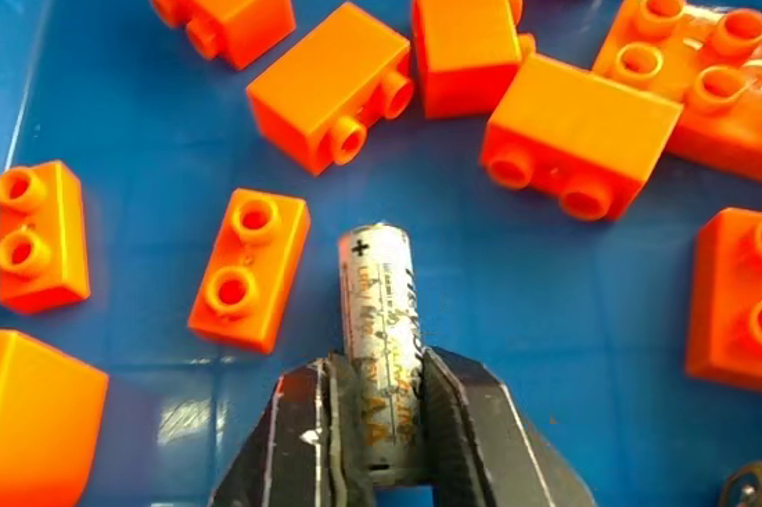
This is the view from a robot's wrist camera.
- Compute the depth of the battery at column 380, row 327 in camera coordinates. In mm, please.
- The distance from the camera to the battery at column 380, row 327 is 93 mm.
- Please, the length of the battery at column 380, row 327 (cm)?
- The actual length of the battery at column 380, row 327 is close to 4.4 cm.
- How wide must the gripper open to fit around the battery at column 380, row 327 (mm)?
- A gripper closing on the battery at column 380, row 327 needs an opening of about 12 mm.
